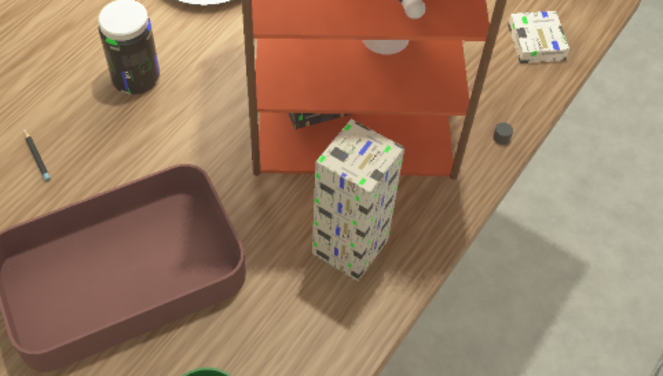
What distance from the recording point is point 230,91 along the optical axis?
1.303m

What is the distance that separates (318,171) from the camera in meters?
0.993

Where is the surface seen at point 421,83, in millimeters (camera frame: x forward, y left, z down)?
(1136, -116, -135)

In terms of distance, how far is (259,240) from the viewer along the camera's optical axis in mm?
1168

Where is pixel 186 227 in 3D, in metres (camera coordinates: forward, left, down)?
(1.170, 0.195, 0.054)

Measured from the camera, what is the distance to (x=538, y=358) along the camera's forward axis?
2.006m

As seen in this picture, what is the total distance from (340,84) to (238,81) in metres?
0.240

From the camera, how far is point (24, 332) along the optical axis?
1079 mm

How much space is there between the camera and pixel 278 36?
3.252 feet

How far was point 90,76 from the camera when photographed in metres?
1.310

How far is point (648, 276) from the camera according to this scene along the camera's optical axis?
2.130 meters

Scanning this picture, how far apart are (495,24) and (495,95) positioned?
1.160 feet

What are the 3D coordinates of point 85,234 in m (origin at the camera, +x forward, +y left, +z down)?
(1.158, 0.329, 0.063)

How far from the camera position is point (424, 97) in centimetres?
112.4
